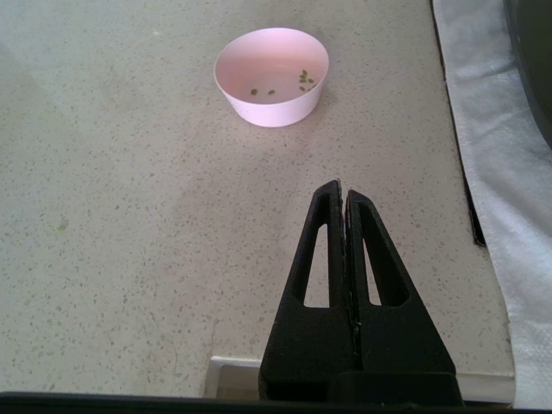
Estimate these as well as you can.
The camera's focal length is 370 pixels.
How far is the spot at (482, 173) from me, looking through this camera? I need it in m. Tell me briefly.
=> Close to 0.351 m.
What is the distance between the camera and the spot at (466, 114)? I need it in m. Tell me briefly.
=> Close to 0.395 m.
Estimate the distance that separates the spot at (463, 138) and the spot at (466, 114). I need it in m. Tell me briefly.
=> They're about 0.035 m apart.
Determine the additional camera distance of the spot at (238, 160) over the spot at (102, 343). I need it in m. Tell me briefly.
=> Around 0.085 m, I think.
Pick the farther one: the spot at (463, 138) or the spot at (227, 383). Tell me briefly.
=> The spot at (463, 138) is the farther one.
